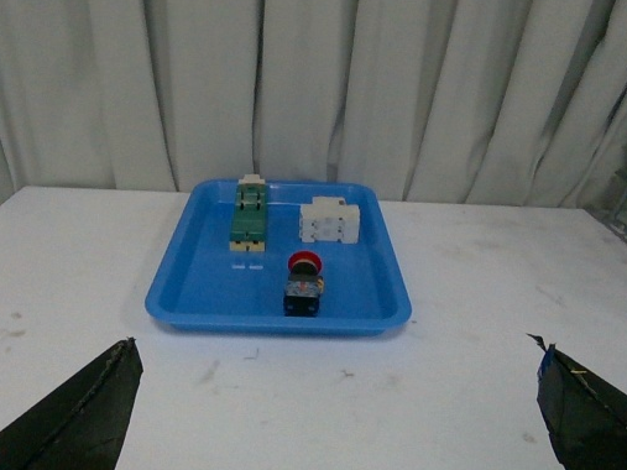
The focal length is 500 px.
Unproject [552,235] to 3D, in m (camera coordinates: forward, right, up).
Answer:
(0.699, 0.330, -0.001)

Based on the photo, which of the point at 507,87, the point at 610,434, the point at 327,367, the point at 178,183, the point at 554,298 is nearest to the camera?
the point at 610,434

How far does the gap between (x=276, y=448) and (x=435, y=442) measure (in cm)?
12.7

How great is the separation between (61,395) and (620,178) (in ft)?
2.645

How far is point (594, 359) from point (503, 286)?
4.92 inches

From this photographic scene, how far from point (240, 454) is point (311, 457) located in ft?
0.177

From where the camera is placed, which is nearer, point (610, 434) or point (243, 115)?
point (610, 434)

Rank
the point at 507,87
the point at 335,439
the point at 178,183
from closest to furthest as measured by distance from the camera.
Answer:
1. the point at 335,439
2. the point at 507,87
3. the point at 178,183

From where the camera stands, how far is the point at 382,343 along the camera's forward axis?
1.607 feet

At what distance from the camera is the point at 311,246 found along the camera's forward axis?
63.3cm

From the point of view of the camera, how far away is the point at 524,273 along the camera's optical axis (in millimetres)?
612

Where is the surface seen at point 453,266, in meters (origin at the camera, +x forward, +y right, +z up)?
(0.617, 0.172, -0.039)

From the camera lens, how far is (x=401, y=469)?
371 mm

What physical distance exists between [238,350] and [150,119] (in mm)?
359

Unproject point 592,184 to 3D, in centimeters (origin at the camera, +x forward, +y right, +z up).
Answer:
(74.1, 40.9, 7.3)

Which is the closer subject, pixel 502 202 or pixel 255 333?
pixel 255 333

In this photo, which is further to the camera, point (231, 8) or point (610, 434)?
point (231, 8)

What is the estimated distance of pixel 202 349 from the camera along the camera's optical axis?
466mm

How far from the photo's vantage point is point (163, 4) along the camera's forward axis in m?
0.581

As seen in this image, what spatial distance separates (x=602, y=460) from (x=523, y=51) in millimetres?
629

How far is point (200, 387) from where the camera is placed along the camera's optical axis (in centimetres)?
42.6

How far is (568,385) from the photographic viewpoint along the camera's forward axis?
0.302ft

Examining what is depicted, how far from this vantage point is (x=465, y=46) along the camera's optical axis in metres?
0.614
